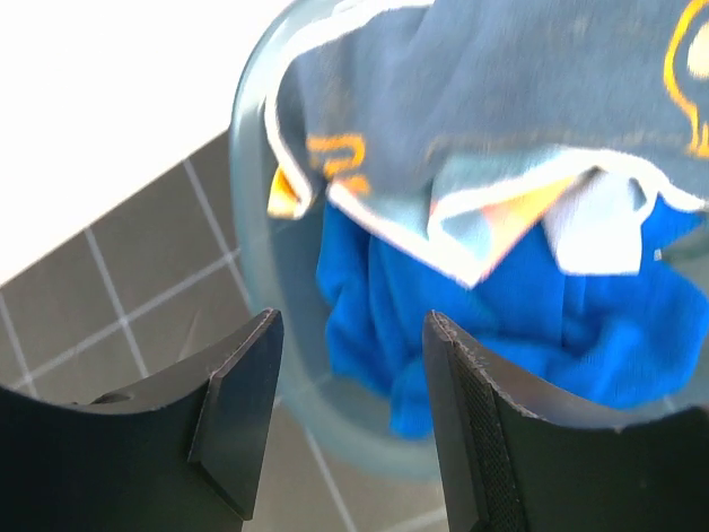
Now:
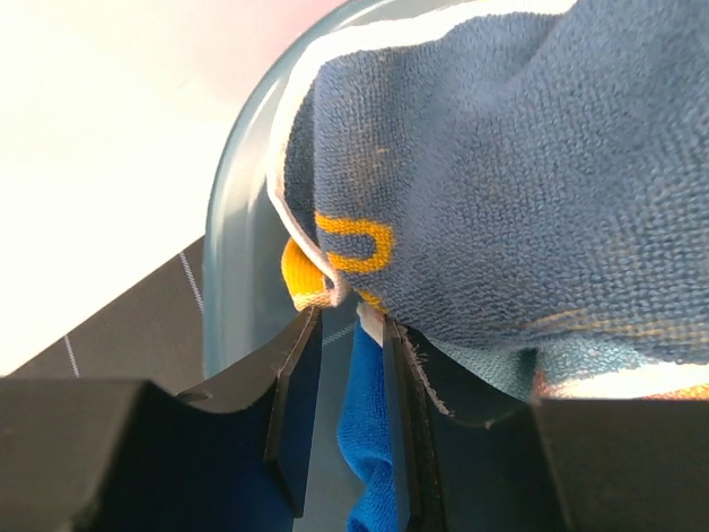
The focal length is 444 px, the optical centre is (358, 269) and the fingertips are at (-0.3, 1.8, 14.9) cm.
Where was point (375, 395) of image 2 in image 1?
[341, 241]
